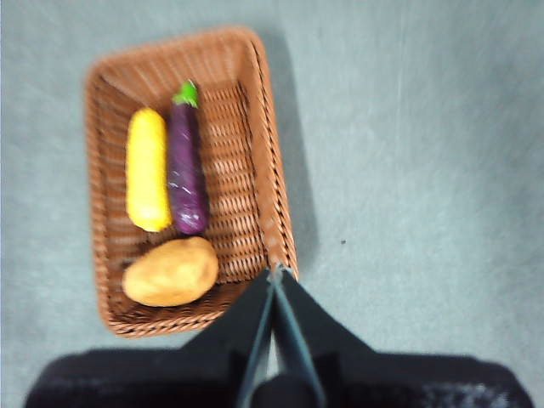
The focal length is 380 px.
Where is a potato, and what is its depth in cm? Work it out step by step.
Position in the image: (171, 272)
Edge pixels: (128, 297), (215, 253)
Span in the image = sqrt((215 - 128)^2 + (297 - 253)^2) = 97 px
Actual span ≈ 8.7 cm
Distance = focal length * actual span / span in the image = 380 * 8.7 / 97 = 34.1 cm
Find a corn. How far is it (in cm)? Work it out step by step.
Position in the image: (146, 180)
Edge pixels: (143, 108), (149, 231)
Span in the image = sqrt((149 - 143)^2 + (231 - 108)^2) = 123 px
Actual span ≈ 13.2 cm
Distance = focal length * actual span / span in the image = 380 * 13.2 / 123 = 40.8 cm
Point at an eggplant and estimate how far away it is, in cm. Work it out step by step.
Position in the image: (185, 170)
Edge pixels: (168, 164), (200, 160)
Span in the image = sqrt((200 - 168)^2 + (164 - 160)^2) = 32 px
Actual span ≈ 3.2 cm
Distance = focal length * actual span / span in the image = 380 * 3.2 / 32 = 38.0 cm
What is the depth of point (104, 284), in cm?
35.5
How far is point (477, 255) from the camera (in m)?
0.389
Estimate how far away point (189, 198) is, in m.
0.371
